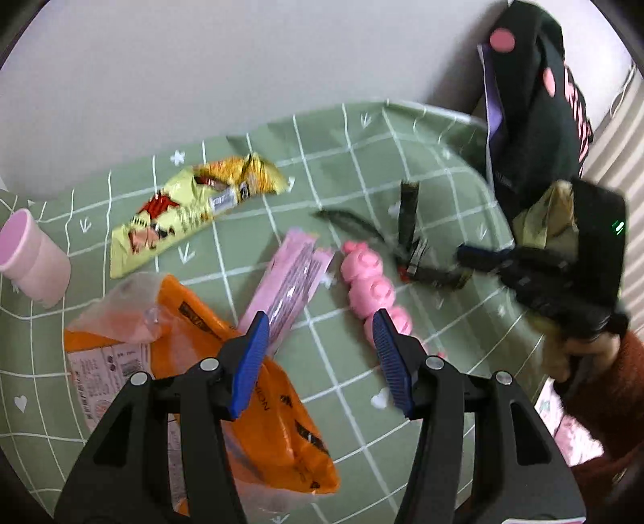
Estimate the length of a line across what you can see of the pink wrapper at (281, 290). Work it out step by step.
Actual size ≈ 3.6 cm
Edges: (261, 279), (306, 304)
Size in pixels = √((306 − 261)² + (304 − 279)²) = 51 px
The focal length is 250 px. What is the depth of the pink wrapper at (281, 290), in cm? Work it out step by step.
Depth = focal length × actual size / size in pixels = 250 × 3.6 / 51 = 17.6 cm
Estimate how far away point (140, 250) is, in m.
0.149
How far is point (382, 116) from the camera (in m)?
0.222
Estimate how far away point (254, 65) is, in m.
0.159
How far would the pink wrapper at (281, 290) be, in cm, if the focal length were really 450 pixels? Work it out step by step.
Depth = focal length × actual size / size in pixels = 450 × 3.6 / 51 = 31.8 cm
